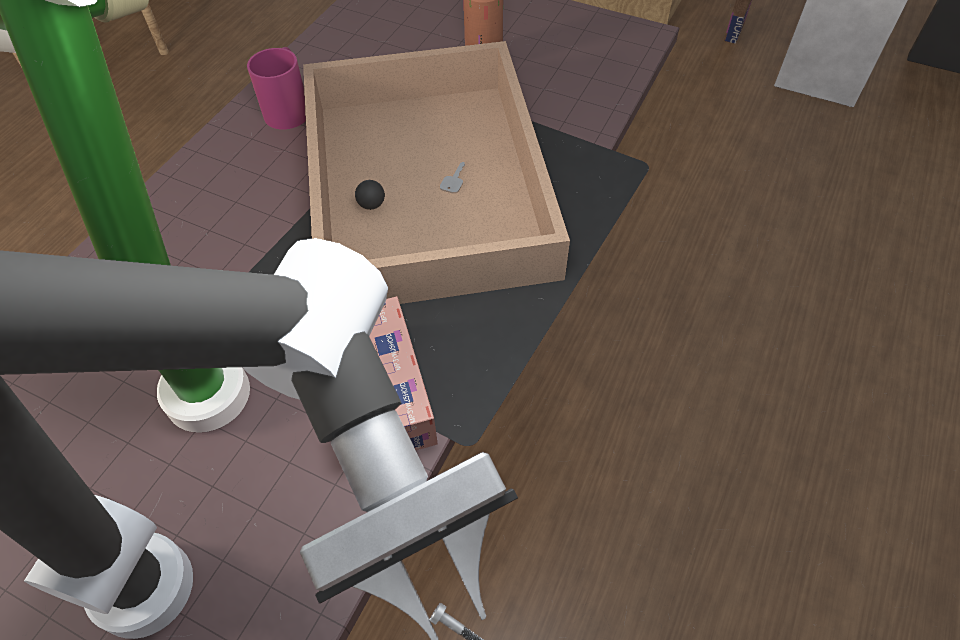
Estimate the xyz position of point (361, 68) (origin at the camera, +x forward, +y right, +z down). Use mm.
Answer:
(1055, -174, -368)

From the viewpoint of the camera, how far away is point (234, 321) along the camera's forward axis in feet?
1.227

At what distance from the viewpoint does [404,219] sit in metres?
0.969

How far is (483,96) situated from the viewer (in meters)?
1.114

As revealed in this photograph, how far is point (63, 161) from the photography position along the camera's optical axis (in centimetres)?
55.6

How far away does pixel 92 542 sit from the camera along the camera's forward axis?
0.525 m

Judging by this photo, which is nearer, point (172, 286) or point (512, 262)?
point (172, 286)

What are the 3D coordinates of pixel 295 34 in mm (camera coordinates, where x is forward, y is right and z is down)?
(2372, -607, -940)

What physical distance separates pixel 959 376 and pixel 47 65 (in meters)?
1.778

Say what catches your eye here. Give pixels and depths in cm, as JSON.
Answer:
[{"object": "ball", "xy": [369, 194], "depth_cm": 95.0}, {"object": "key", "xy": [453, 181], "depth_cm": 100.5}]

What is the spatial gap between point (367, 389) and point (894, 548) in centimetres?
135.6

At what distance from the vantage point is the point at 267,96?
3.393 ft

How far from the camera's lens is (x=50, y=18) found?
48.4cm

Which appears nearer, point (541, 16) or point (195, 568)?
point (195, 568)

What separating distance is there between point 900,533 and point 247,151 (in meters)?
1.378

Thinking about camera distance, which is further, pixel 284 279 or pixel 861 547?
pixel 861 547

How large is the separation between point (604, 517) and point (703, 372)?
1.370 feet

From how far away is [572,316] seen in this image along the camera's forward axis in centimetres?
170.8
